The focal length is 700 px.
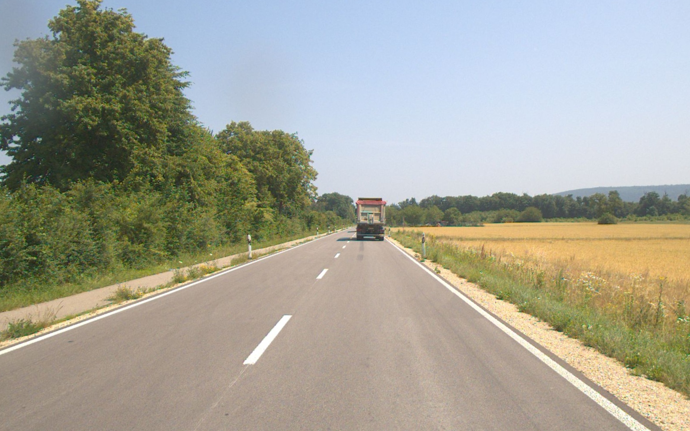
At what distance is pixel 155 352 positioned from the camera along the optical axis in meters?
8.72

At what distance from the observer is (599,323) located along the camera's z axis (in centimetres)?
1035

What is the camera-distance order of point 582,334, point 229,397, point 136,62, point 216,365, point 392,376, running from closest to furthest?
point 229,397, point 392,376, point 216,365, point 582,334, point 136,62

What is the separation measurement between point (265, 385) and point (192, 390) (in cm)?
66

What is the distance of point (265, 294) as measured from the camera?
15.6 m

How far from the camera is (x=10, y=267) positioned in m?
18.7

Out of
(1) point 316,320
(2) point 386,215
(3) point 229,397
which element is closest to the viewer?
(3) point 229,397

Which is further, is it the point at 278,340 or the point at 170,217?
the point at 170,217

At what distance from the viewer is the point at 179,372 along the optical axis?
7.41 meters

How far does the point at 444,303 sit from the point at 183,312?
196 inches

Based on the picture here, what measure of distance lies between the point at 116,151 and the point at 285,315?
26022 mm

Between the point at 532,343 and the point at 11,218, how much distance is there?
15.3 metres

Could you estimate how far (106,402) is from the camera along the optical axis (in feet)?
20.4

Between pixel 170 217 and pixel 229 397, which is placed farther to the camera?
pixel 170 217

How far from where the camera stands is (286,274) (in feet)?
70.7

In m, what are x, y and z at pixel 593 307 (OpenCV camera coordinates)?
(4.52, 1.59, 12.47)

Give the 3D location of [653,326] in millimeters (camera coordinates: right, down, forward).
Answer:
(4818, 1647, 10667)

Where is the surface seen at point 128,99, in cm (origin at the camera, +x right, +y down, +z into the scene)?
(-1021, -522, 3339)

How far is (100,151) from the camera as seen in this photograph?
34.9 metres

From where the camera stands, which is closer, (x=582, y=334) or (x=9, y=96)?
(x=582, y=334)

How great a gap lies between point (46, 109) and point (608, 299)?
26.0m

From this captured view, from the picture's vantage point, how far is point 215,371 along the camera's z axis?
741cm

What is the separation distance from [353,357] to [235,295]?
795 centimetres
